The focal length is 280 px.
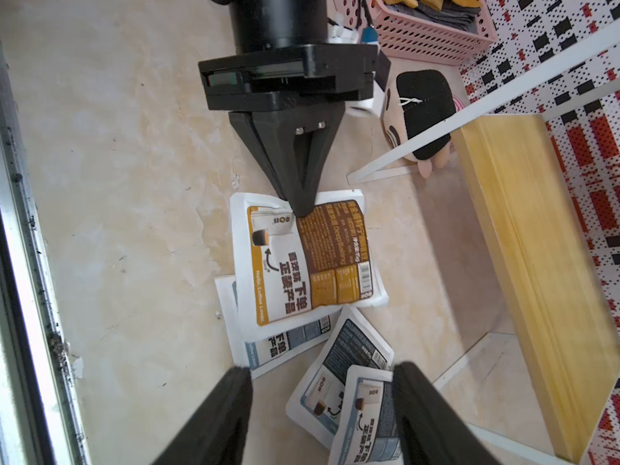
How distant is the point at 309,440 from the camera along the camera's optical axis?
0.295m

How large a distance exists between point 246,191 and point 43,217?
0.165m

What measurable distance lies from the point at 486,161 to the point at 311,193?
0.557 feet

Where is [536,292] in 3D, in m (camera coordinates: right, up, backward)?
(0.210, -0.051, -0.257)

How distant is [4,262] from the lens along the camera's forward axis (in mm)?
213

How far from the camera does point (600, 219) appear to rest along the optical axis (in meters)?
0.498

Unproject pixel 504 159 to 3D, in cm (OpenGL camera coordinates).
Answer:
(19.3, 6.8, -27.4)

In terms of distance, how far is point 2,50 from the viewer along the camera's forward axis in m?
0.233

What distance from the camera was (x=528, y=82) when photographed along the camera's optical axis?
0.626ft

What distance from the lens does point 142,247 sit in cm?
25.5

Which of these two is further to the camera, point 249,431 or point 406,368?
point 249,431

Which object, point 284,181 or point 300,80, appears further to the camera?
point 284,181

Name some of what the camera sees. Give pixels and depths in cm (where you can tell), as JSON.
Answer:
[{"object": "floor", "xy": [121, 196], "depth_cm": 25.5}, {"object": "grey-panelled pouch", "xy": [279, 342]}]

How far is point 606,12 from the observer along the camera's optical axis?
430 mm

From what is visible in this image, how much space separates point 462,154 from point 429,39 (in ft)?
1.060

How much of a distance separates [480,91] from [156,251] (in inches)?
27.59

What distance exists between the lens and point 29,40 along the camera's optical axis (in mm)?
243

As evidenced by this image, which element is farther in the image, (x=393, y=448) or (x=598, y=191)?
(x=598, y=191)
